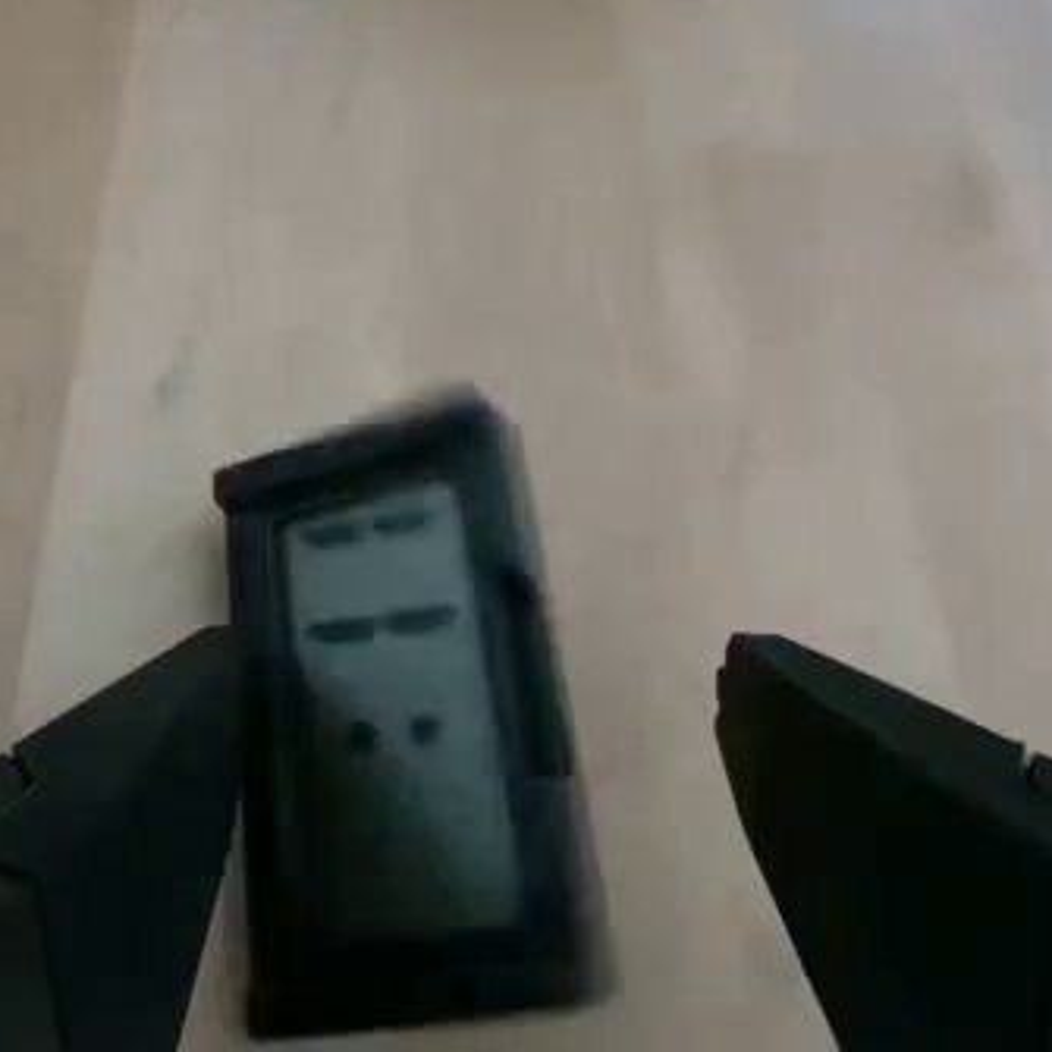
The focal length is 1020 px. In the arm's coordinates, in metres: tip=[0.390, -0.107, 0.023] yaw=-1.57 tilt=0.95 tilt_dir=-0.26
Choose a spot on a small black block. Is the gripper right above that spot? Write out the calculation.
Small black block: at (406, 704)
Going straight down, the gripper lands at: (478, 664)
Offset right in the picture ~ -0.006 m
Offset up in the picture ~ -0.004 m
Picture right, in the arm's axes = (cos(yaw), sin(yaw)) = (cos(-1.57), sin(-1.57)) = (0.001, -1.000)
Picture up, in the arm's axes = (-sin(yaw), cos(yaw)) = (1.000, 0.001)
Move = offset right * picture right + offset up * picture up = -0.006 * (0.001, -1.000) + (-0.004) * (1.000, 0.001) = (-0.004, 0.006) m
New position = tip + move = (0.390, -0.107) + (-0.004, 0.006) = (0.386, -0.101) m
Length of the move = sqrt((-0.004)**2 + 0.006**2) = 0.007 m
Lined up (within 0.02 m)? 0.007 < 0.02, so yes
